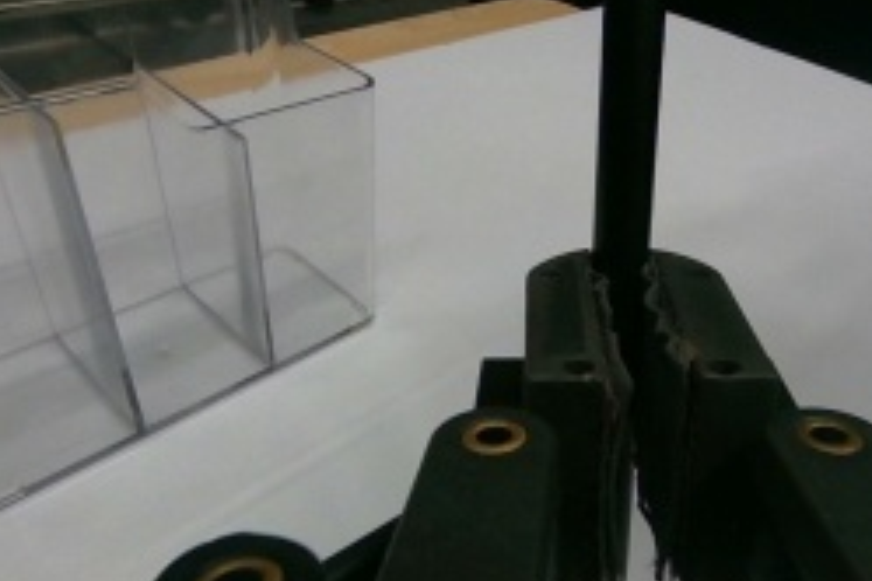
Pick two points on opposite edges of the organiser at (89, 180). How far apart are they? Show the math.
Real size ≈ 12.0 cm
Edge pixels: (69, 1), (124, 442)
Size in the image = √((124 − 69)² + (442 − 1)²) = 444 px
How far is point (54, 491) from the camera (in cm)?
19.6
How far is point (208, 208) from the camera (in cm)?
19.4
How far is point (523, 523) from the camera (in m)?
0.061
